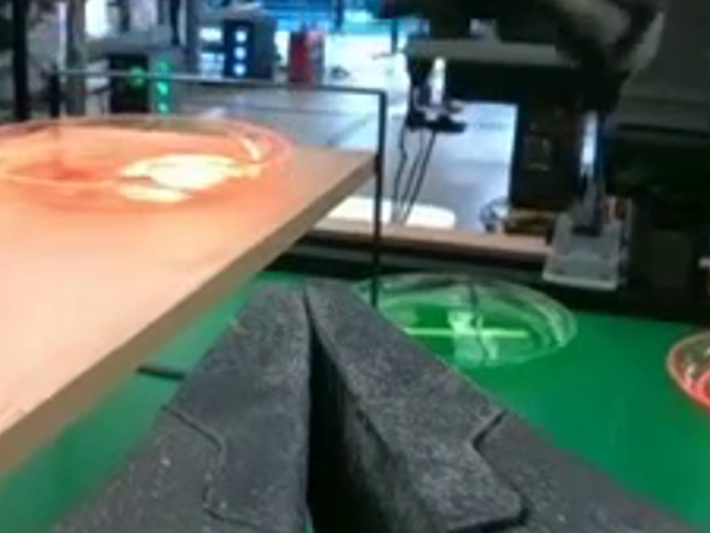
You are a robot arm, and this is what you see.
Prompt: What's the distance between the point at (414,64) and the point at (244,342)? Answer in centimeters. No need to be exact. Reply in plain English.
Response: The point at (414,64) and the point at (244,342) sit about 111 cm from each other.

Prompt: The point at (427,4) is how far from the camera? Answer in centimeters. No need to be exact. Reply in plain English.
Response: The camera is separated from the point at (427,4) by 45 cm.

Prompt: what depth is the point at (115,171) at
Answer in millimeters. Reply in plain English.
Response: Along the camera's viewing axis, the point at (115,171) is 444 mm out.

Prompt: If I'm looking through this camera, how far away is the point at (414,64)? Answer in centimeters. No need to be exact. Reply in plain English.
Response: The estimated depth of the point at (414,64) from the camera is 117 cm.

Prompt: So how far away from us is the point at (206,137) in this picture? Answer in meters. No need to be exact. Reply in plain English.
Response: From the lens, the point at (206,137) is about 0.50 m away.

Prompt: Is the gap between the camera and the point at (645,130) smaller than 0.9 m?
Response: yes

